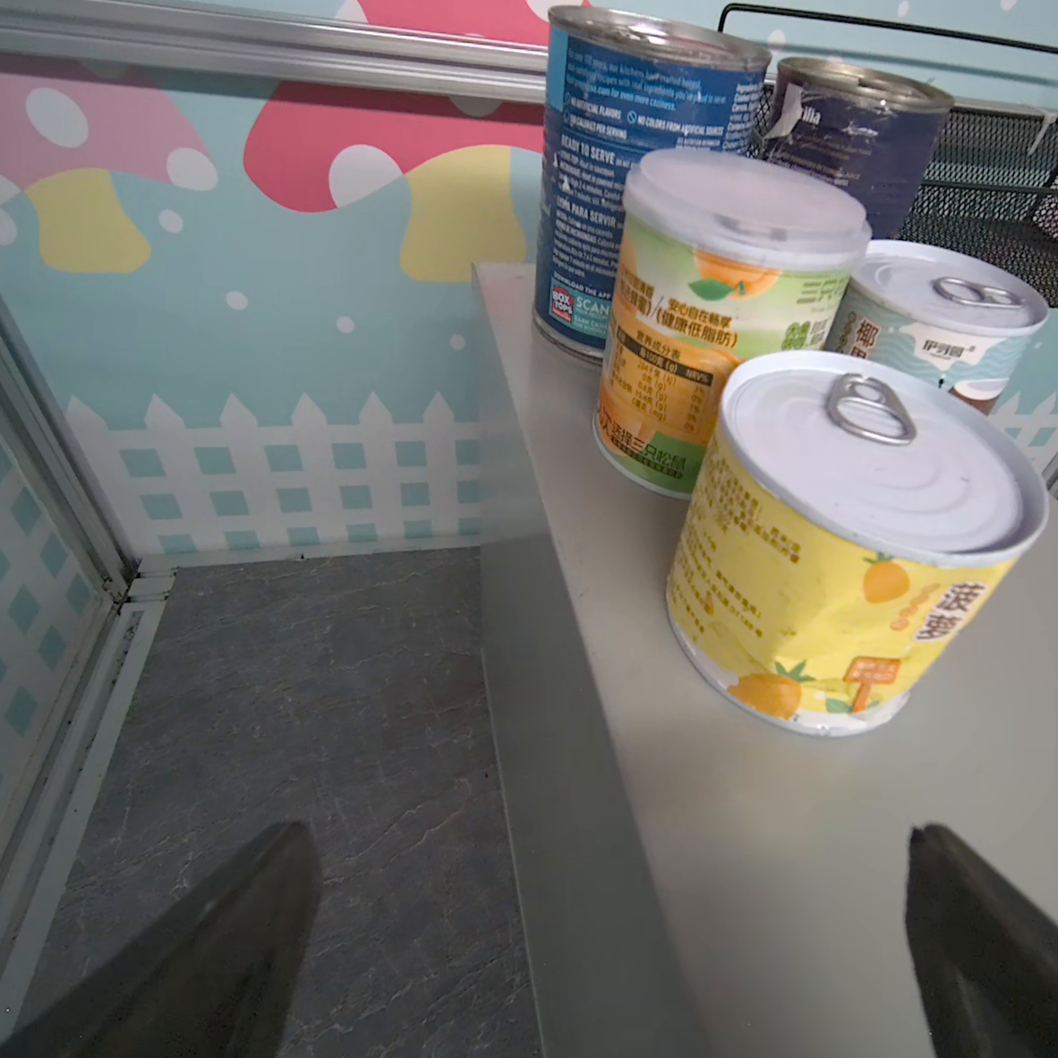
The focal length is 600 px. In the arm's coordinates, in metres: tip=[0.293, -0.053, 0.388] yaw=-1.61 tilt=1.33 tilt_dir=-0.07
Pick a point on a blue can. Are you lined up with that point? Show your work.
Blue can: at (855, 121)
Where the gripper would land if lowered vertically: (582, 937)
Offset right in the image ≈ 0.094 m
Offset up in the image ≈ 0.233 m
Image right, in the arm's axes = (cos(yaw), sin(yaw)) = (cos(-1.61), sin(-1.61)) = (-0.039, -0.999)
Image up, in the arm's axes = (-sin(yaw), cos(yaw)) = (0.999, -0.039)
Move = offset right · image right + offset up · image up = 0.094 · (-0.039, -0.999) + 0.233 · (0.999, -0.039) = (0.229, -0.103) m
New position = tip + move = (0.293, -0.053) + (0.229, -0.103) = (0.522, -0.156) m
Length of the move = √(0.229² + (-0.103)²) = 0.251 m
Lined up (within 0.02 m)? 0.251 ≥ 0.02, so no
